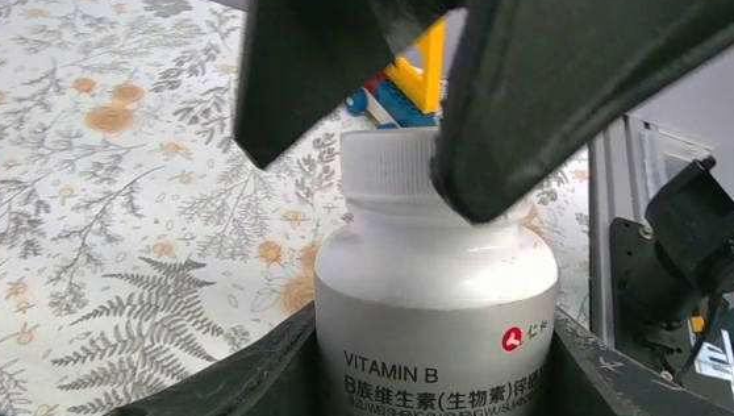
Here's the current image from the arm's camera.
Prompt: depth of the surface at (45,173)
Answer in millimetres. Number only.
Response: 502

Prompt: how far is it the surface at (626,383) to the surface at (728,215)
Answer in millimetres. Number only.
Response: 364

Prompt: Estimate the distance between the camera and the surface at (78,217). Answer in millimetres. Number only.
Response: 474

